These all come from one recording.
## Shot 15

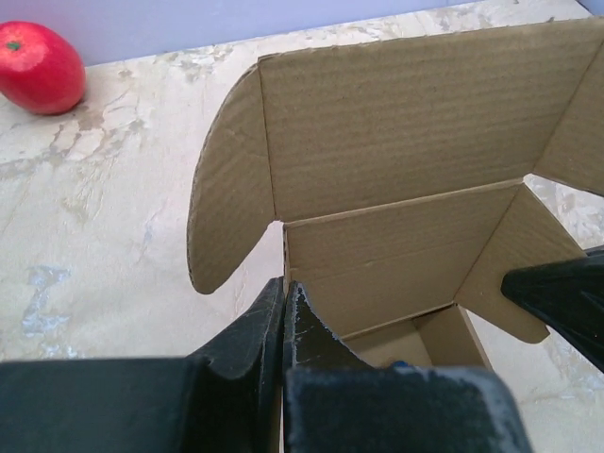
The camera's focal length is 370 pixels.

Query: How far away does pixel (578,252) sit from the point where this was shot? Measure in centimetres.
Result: 14.5
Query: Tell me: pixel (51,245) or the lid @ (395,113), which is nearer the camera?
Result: lid @ (395,113)
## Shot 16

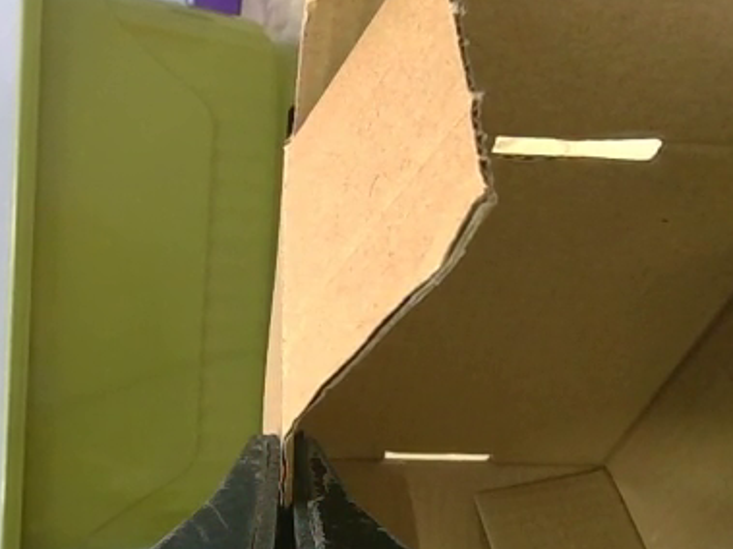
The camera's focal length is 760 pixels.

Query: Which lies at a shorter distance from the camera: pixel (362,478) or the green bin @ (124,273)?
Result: pixel (362,478)
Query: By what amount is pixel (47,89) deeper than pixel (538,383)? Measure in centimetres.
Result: 19.2
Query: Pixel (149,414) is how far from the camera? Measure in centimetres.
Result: 42.0
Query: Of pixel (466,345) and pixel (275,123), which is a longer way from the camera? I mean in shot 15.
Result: pixel (466,345)
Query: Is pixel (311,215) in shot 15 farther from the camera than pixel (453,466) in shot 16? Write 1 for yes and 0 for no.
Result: 0
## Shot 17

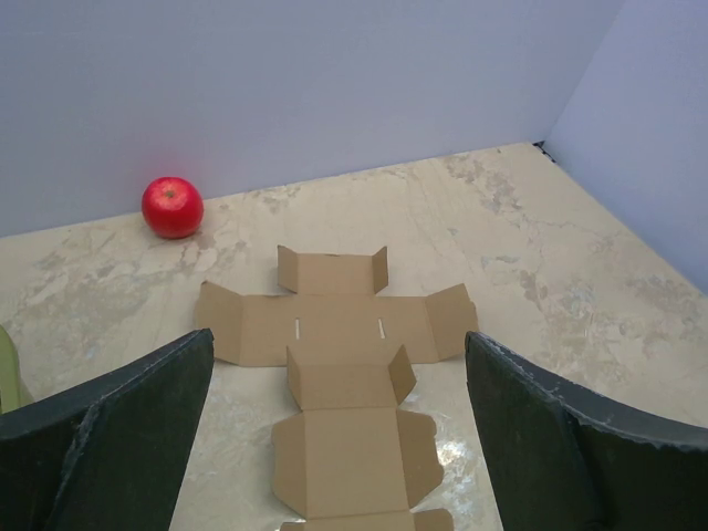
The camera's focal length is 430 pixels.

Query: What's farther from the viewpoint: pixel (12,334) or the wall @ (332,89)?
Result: wall @ (332,89)
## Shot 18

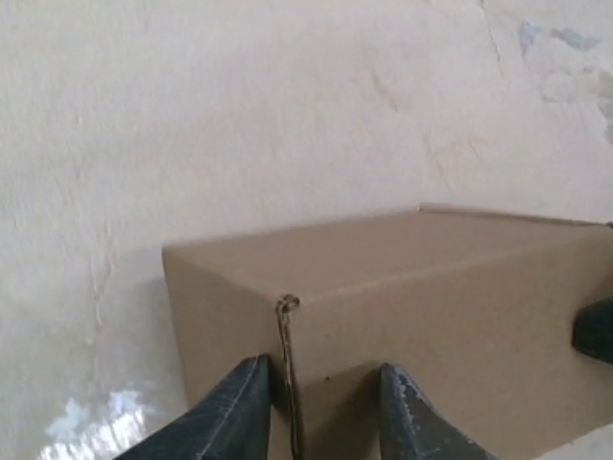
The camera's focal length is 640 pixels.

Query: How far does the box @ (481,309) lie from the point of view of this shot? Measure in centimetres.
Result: 16.2
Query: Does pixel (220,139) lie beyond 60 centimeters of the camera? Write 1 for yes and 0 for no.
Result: 0
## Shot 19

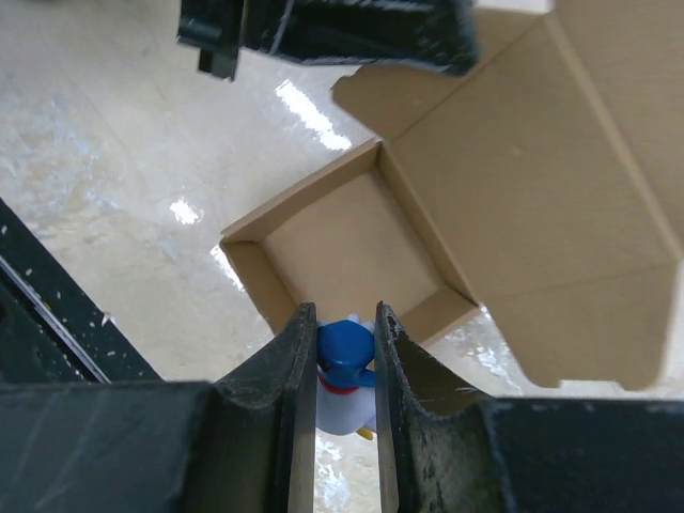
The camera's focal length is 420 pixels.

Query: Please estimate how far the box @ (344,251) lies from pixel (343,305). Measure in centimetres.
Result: 3.8
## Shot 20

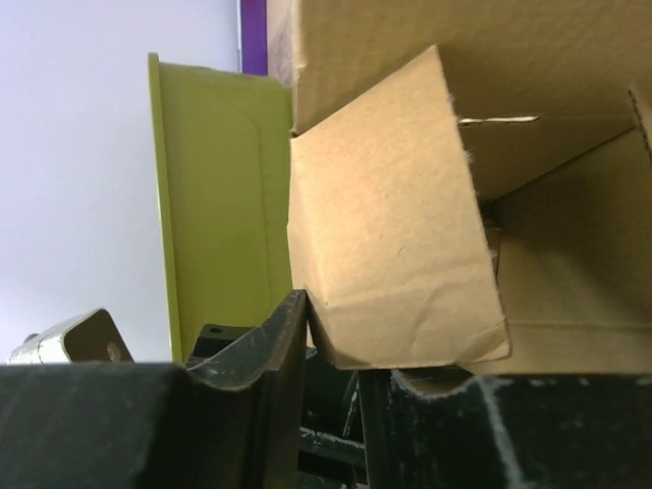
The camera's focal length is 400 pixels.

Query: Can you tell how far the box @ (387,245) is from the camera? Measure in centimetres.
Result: 9.4
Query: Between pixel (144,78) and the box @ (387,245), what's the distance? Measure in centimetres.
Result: 67.2
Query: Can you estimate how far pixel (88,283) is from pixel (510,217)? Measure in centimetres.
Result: 63.1
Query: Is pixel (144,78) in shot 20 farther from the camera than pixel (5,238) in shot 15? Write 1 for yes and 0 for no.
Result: 1
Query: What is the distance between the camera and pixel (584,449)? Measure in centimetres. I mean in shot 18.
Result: 28.3
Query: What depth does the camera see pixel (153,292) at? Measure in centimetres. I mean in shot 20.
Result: 64.7
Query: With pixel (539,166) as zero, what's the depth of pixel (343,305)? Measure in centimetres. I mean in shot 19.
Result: 12.8
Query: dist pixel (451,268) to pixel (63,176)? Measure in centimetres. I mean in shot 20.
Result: 67.6
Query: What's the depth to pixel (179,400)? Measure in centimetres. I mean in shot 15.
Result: 3.2
